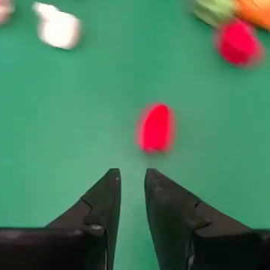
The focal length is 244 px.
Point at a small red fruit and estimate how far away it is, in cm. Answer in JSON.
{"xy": [156, 127], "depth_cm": 17.6}
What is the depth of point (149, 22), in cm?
23.4
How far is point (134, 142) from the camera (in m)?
0.19
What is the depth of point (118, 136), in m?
0.20
